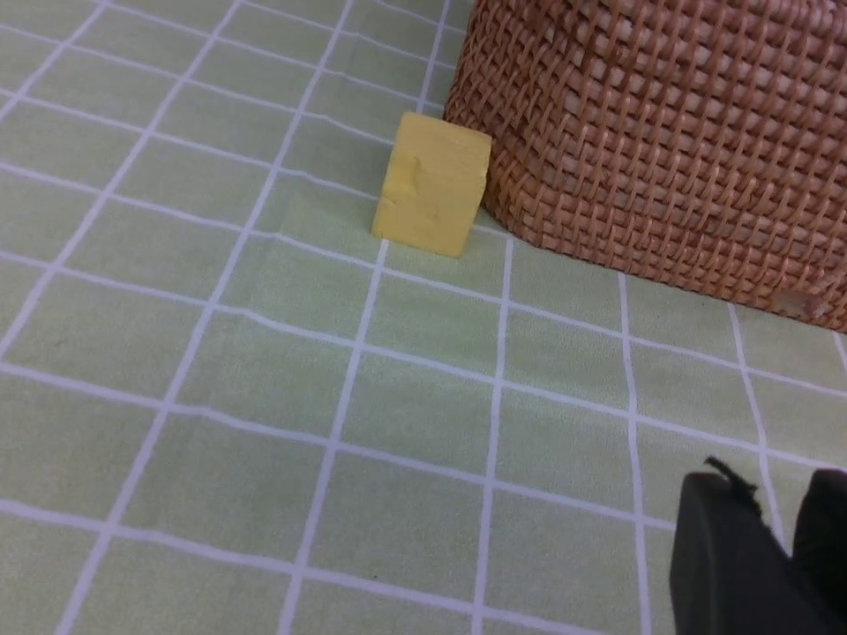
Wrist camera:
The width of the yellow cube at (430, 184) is 3 cm.
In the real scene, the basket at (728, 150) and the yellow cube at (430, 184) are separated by 10 cm, point to point.
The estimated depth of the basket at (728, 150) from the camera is 27 cm.
